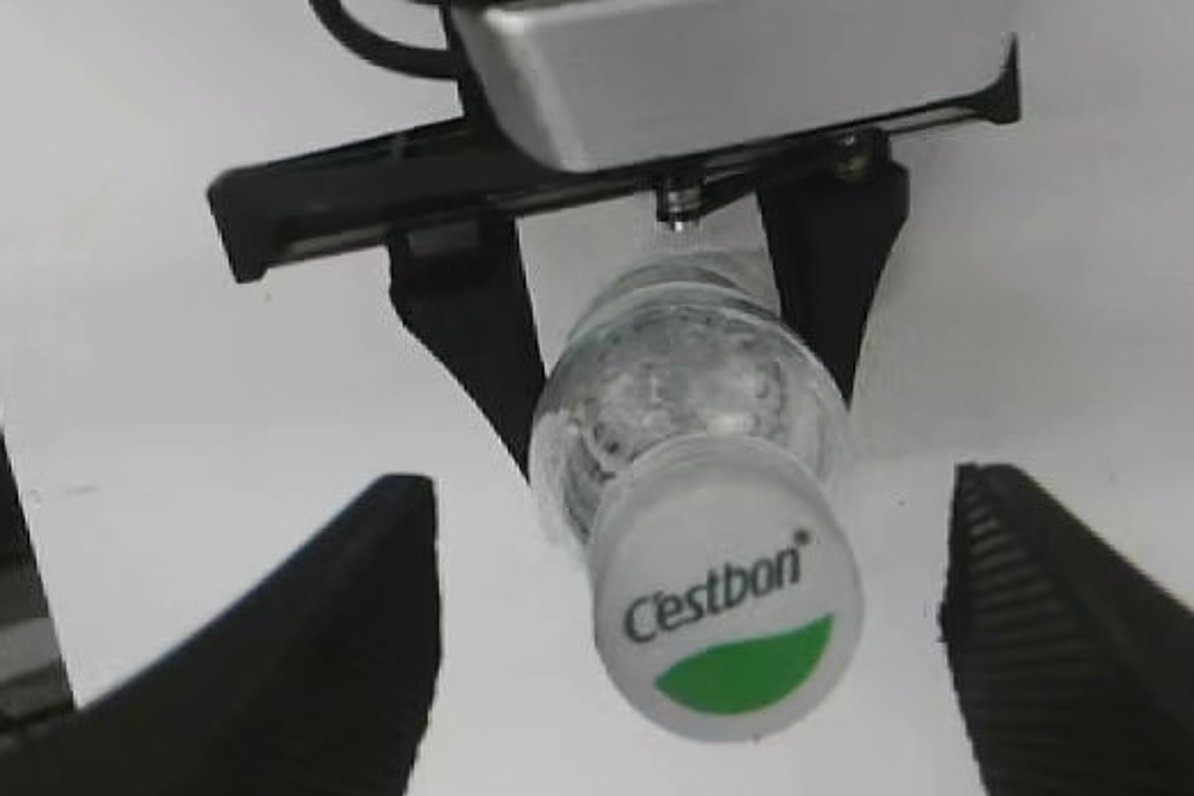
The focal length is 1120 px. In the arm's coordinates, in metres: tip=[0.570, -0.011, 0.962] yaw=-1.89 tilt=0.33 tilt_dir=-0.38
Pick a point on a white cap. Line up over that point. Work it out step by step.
White cap: pixel (723, 614)
Where the gripper would land: (702, 554)
Gap right in the picture ≈ 0.002 m
Gap up in the picture ≈ -0.006 m
Picture right, in the arm's axes = (cos(yaw), sin(yaw)) = (cos(-1.89), sin(-1.89)) = (-0.314, -0.949)
Picture up, in the arm's axes = (-sin(yaw), cos(yaw)) = (0.949, -0.314)
Move = gap right · picture right + gap up · picture up = 0.002 · (-0.314, -0.949) + (-0.006) · (0.949, -0.314) = (-0.006, 0.000) m
Target = tip + move = (0.570, -0.011) + (-0.006, 0.000) = (0.564, -0.011) m
Length of the move = √((-0.006)² + 0.000²) = 0.006 m
Lined up already (within 0.02 m)? 0.006 < 0.02, so yes
